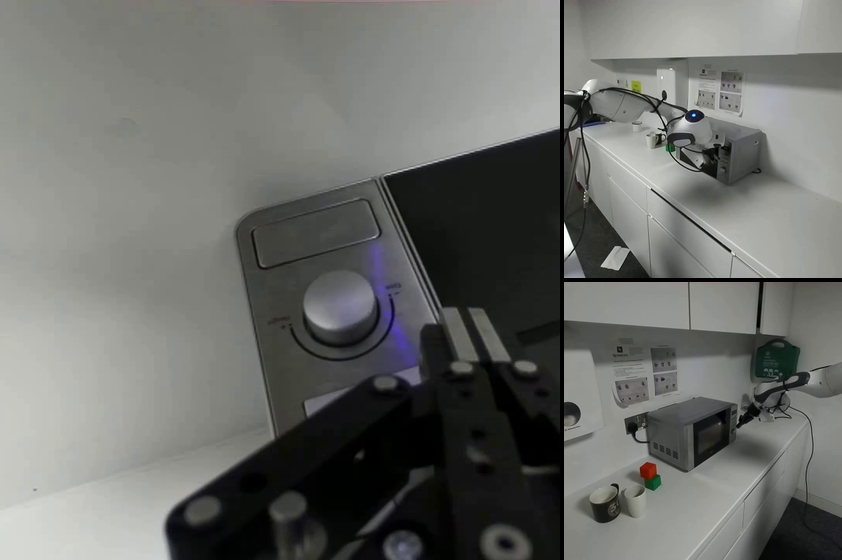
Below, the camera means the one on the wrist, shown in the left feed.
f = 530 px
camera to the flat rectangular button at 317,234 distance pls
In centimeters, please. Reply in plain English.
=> Seen from the camera, the flat rectangular button at 317,234 lies at a depth of 25.4cm.
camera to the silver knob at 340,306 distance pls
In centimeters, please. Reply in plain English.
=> Seen from the camera, the silver knob at 340,306 lies at a depth of 21.6cm.
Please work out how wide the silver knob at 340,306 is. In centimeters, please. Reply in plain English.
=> The silver knob at 340,306 is approximately 3.0cm in width.
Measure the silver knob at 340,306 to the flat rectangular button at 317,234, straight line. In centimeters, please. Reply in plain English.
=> Measured point to point, the silver knob at 340,306 and the flat rectangular button at 317,234 are 5.1cm apart.
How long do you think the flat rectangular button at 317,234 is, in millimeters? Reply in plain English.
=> At full length, the flat rectangular button at 317,234 measures close to 59mm.
